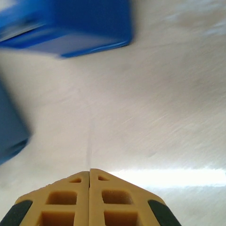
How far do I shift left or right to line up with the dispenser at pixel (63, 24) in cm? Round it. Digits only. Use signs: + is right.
-1
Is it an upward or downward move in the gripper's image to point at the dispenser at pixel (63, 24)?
up
